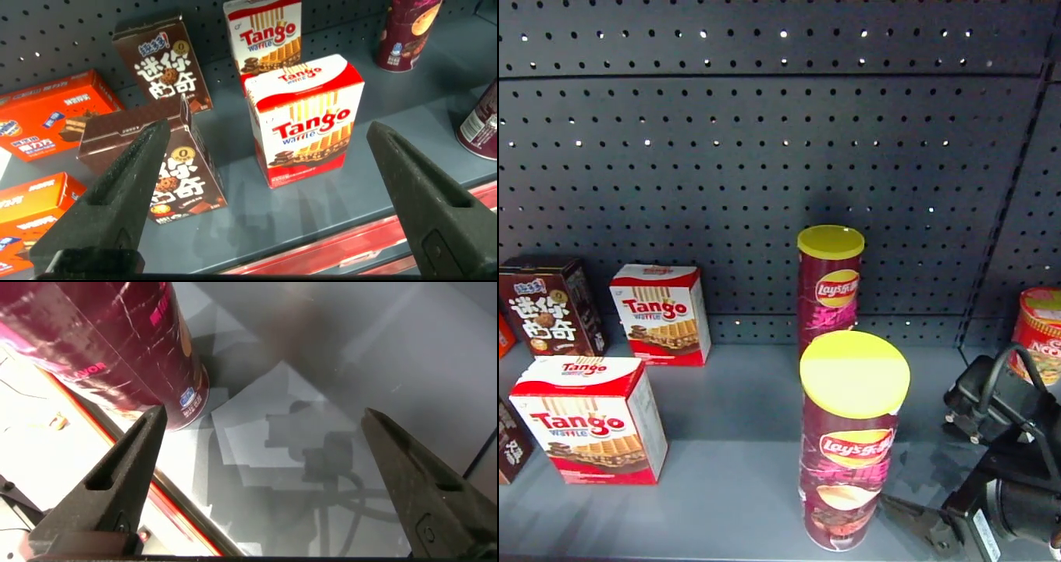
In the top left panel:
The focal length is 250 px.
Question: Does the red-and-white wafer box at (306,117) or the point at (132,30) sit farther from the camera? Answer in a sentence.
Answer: Between the red-and-white wafer box at (306,117) and the point at (132,30), the object deeper in the scene is the point at (132,30).

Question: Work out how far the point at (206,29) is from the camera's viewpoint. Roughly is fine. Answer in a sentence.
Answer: From where the picture was taken, the point at (206,29) is about 381 mm away.

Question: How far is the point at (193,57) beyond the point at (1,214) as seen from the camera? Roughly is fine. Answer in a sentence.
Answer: The depth gap between the point at (1,214) and the farther point at (193,57) is 121 mm.

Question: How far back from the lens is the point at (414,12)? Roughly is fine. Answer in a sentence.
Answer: In this image, the depth of the point at (414,12) is roughly 341 mm.

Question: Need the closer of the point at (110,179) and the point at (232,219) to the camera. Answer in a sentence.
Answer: Between the point at (110,179) and the point at (232,219), the one closer to the camera is the point at (110,179).

